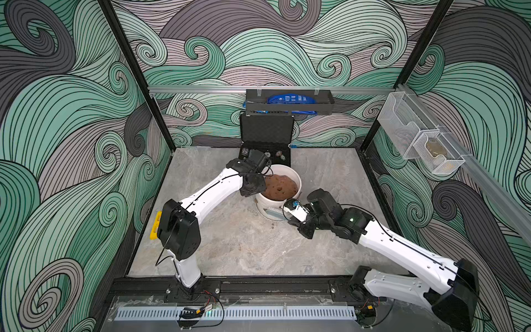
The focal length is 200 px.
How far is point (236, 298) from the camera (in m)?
0.74
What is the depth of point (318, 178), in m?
1.09
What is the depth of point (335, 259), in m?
0.82
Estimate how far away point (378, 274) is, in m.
0.62
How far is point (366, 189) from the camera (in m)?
1.05
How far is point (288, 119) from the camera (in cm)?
107.7
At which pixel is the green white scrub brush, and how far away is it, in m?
(275, 210), 0.750 m
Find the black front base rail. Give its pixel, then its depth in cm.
(168, 287), 73.8 cm
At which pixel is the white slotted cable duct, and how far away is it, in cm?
(123, 313), 70.4 cm
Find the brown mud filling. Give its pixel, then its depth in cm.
(280, 187), 92.0 cm
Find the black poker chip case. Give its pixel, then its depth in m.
(272, 134), 1.152 m
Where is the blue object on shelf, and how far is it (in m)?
(274, 100), 0.946 m
